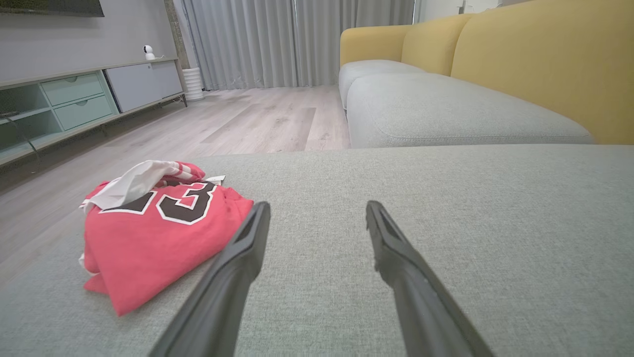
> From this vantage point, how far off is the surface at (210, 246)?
20.7 centimeters
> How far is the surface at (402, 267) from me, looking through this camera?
7.4 centimeters
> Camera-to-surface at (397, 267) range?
7.7 centimeters
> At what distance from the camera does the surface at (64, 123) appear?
140.5 centimeters
